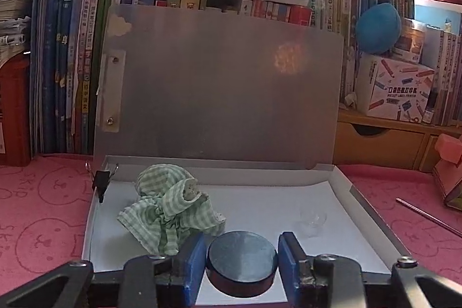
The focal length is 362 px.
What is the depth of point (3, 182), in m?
0.363
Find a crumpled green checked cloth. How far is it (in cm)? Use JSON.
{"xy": [171, 213], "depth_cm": 30.5}
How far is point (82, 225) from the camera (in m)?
0.332
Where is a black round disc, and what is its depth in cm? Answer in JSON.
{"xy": [242, 263], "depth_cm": 12.9}
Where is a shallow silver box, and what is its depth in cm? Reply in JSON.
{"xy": [376, 234], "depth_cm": 37.5}
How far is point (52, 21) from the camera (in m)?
0.369
